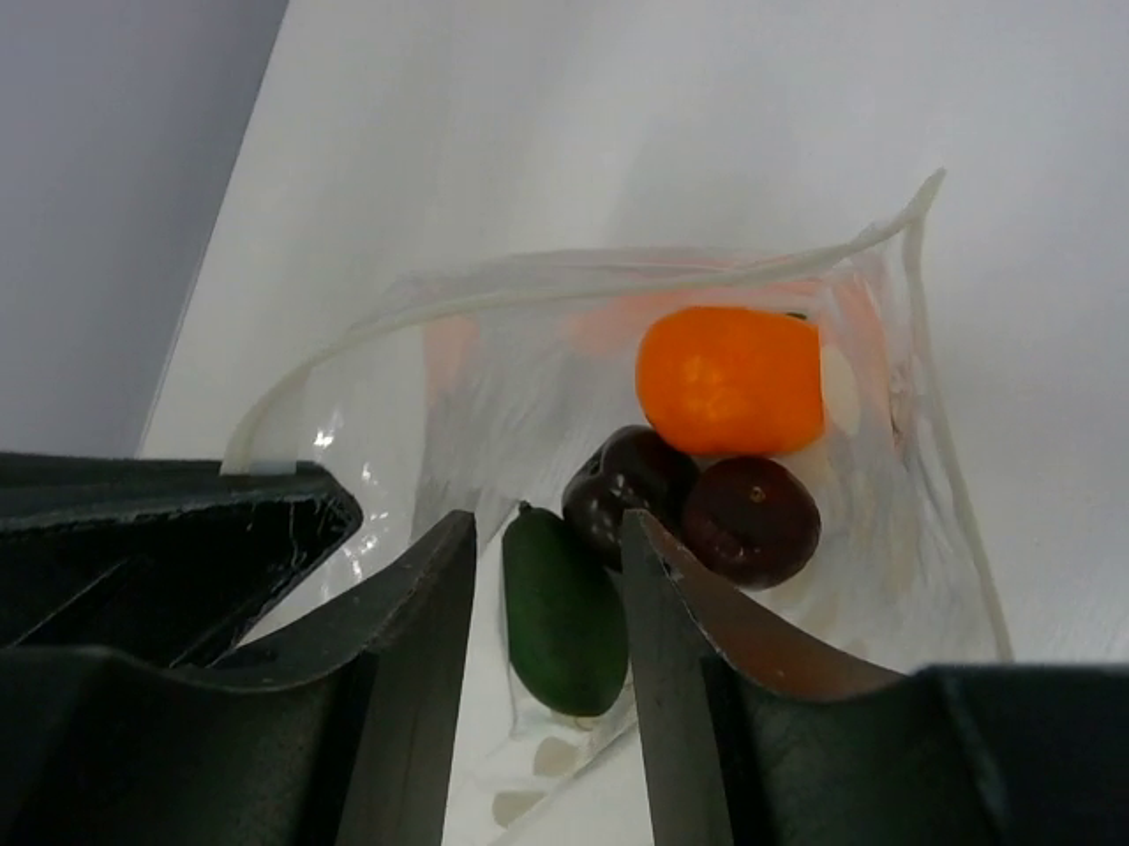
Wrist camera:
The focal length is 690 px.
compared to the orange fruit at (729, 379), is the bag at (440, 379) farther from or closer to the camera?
Farther

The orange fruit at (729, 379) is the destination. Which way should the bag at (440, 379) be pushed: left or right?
Right

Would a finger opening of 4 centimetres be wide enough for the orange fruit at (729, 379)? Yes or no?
No

